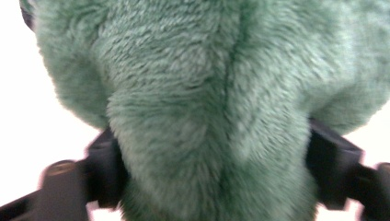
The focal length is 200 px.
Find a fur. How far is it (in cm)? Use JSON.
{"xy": [207, 114], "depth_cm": 7.1}
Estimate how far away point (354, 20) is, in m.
0.071
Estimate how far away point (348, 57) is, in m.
0.072
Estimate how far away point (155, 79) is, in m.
0.069
